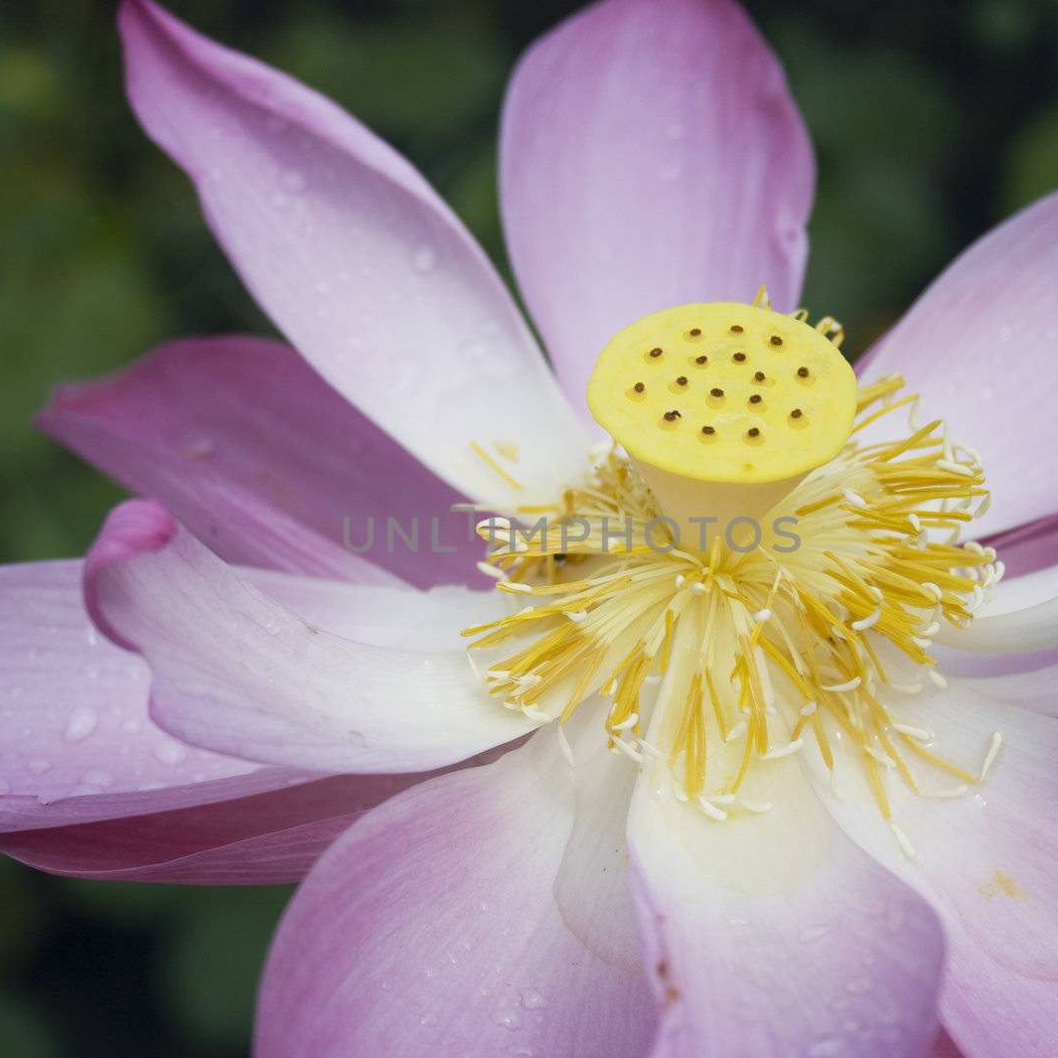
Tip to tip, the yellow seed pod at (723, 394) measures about 3.3 centimetres.
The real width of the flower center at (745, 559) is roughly 6.3 centimetres.
